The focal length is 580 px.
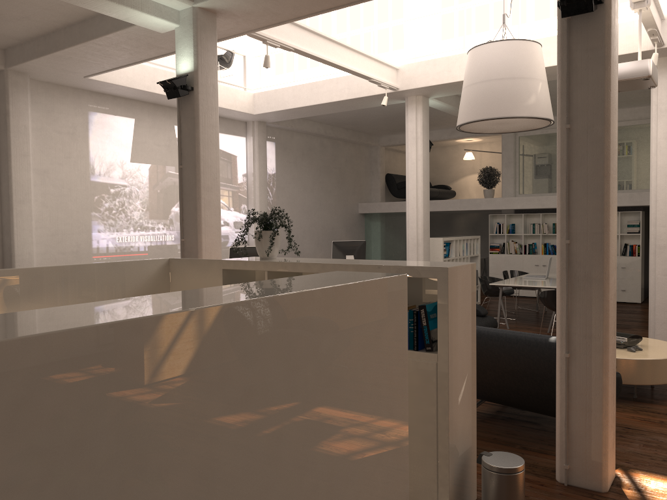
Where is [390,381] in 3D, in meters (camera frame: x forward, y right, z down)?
(3.47, 0.34, 0.79)

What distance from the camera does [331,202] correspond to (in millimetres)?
18592

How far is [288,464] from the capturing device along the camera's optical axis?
269 cm

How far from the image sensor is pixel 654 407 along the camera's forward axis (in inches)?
272

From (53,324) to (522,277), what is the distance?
12954 mm

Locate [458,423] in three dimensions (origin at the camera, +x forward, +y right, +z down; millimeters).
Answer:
(4338, 937, 1303)

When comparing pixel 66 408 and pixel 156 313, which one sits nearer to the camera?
pixel 66 408

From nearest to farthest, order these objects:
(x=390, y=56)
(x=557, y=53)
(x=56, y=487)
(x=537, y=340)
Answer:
1. (x=56, y=487)
2. (x=557, y=53)
3. (x=537, y=340)
4. (x=390, y=56)

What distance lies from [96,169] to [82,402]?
10931mm

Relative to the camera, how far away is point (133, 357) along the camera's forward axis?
199cm

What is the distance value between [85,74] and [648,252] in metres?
15.3

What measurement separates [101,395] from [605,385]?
13.6 ft

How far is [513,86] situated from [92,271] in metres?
5.84

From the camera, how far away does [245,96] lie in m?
14.0

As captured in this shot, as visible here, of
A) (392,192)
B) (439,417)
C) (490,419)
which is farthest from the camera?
(392,192)

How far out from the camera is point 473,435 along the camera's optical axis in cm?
459

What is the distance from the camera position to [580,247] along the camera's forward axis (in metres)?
4.75

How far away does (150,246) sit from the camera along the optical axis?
12875 mm

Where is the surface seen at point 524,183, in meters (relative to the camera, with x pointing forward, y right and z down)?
(17.71, 5.86, -2.03)

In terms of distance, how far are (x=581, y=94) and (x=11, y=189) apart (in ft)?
30.7

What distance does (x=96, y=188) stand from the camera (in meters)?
11.8

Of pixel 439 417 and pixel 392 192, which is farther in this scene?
pixel 392 192

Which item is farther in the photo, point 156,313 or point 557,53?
point 557,53
